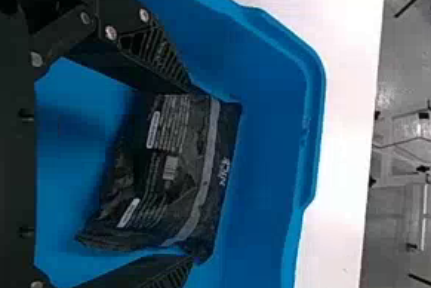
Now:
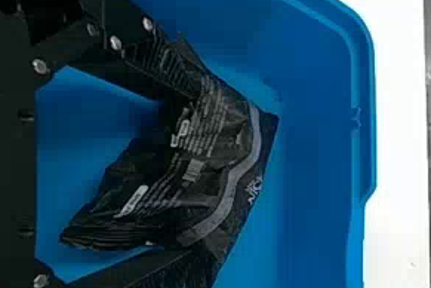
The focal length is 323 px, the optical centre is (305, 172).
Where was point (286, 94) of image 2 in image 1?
[249, 105]
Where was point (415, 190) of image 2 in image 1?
[354, 203]
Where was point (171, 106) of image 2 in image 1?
[146, 103]
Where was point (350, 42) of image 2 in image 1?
[307, 70]
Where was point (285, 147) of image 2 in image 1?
[242, 151]
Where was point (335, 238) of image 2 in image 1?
[275, 232]
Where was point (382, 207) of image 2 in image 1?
[323, 213]
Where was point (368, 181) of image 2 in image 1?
[307, 187]
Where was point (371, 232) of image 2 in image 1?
[310, 234]
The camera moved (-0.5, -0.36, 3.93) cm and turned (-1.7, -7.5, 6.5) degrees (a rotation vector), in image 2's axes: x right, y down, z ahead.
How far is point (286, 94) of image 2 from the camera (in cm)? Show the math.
Same point in image 1: (249, 105)
Lens distortion: small
With the camera's turn undone = (249, 105) rotated by (1.7, 7.5, -6.5) degrees = (284, 100)
Disparity in y = 100 - 94 = 6 px, too small to triangulate
Depth ≈ 25.6 cm
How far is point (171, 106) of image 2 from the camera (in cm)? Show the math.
Same point in image 1: (146, 103)
Lens distortion: small
With the camera's turn undone = (146, 103) rotated by (1.7, 7.5, -6.5) degrees = (188, 112)
Disparity in x = 188 - 171 = 17 px
Pixels from centre = 188 - 305 = -117 px
Depth = (focal length · move right - pixels from centre · move ahead) / disparity = (323 · (-0.5) - (-117) · 3.93) / 17 = (-161.5 - (-459.81)) / 17 = 298.31 / 17 = 17.5 cm
